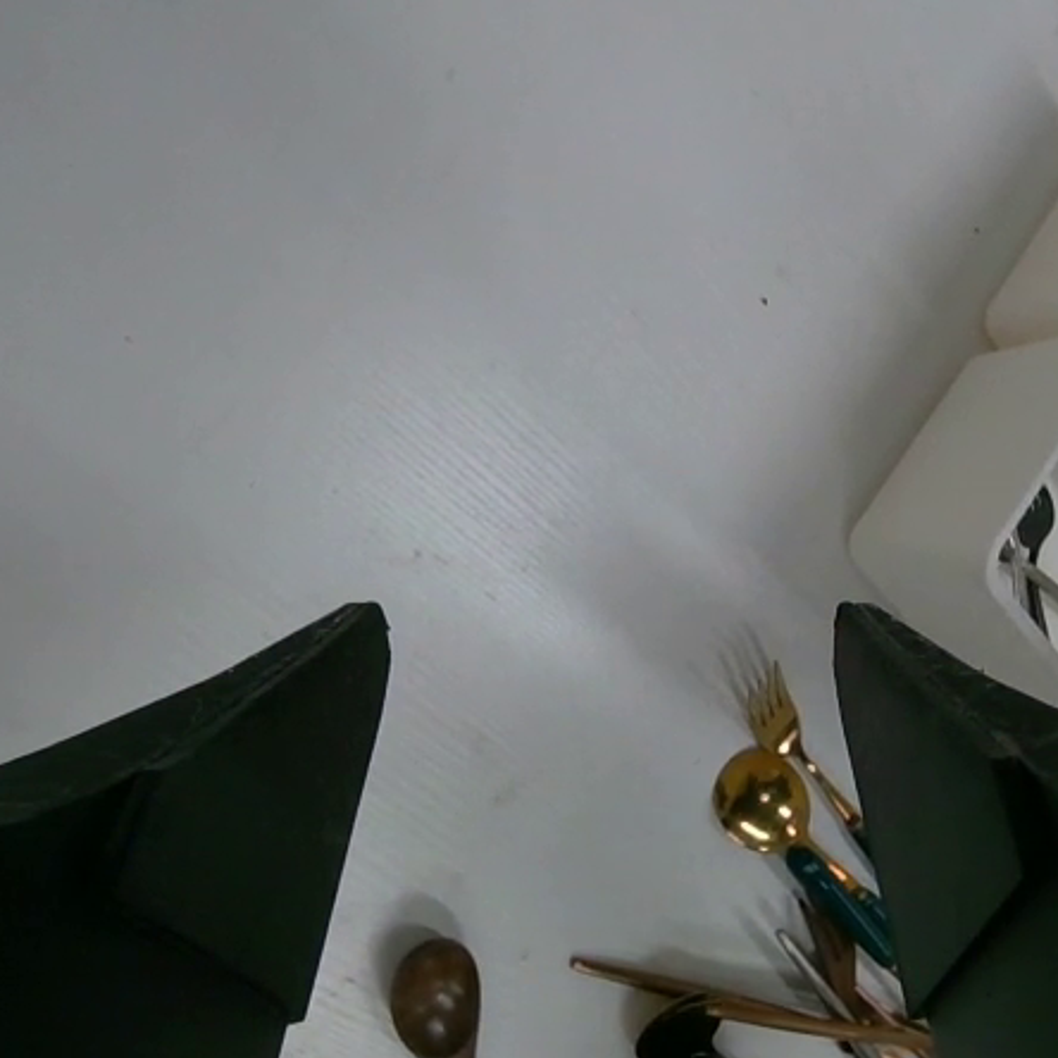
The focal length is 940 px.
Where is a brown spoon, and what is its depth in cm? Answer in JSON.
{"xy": [434, 990], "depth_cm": 31.7}
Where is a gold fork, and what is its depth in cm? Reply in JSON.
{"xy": [758, 685], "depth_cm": 40.2}
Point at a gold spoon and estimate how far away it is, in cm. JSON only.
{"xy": [758, 792], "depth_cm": 39.9}
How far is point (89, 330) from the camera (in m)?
0.270
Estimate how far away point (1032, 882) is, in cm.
7.3
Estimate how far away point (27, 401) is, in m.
0.263
